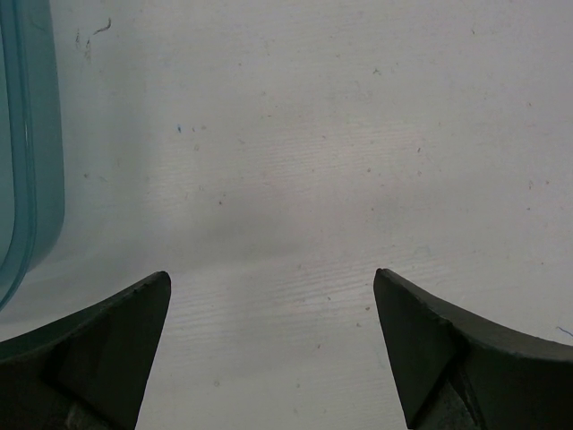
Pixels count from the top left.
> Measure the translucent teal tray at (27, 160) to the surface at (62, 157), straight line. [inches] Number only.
3.1
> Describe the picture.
Two dark gripper fingers reach over a pale, scuffed surface, with part of a teal container at the left edge.
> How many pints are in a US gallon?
There are 8 pints in a US gallon.
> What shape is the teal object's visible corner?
The visible corner is rounded.
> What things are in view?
A teal container, a scuffed pale surface, two dark gripper fingers
